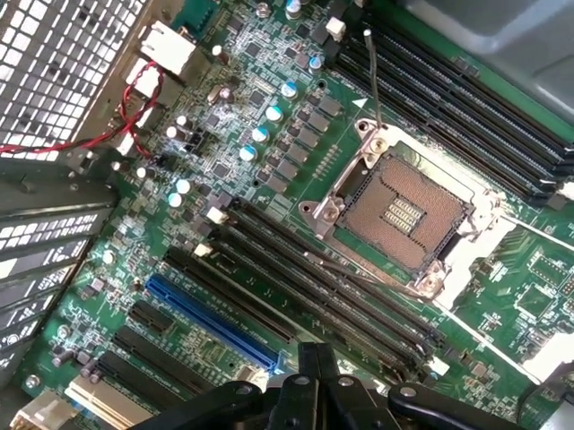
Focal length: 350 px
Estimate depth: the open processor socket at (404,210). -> 8.0 inches.
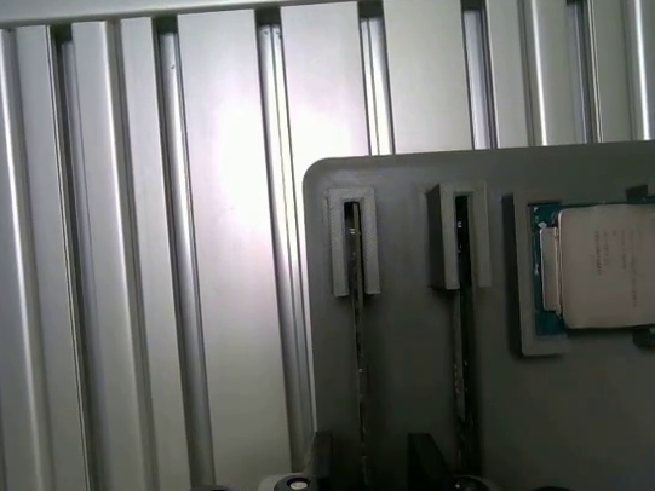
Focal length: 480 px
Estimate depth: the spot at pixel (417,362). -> 6.8 inches.
